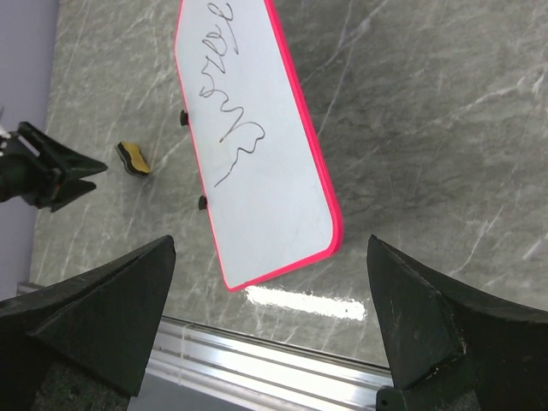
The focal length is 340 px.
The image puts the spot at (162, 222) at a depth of 58 centimeters.
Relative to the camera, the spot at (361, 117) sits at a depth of 44 centimeters.
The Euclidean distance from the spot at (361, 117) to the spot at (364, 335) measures 27 centimeters.
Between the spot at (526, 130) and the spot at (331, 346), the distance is 33 centimeters.
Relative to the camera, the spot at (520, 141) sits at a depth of 36 centimeters.
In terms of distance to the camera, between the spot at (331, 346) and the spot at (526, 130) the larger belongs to the spot at (331, 346).
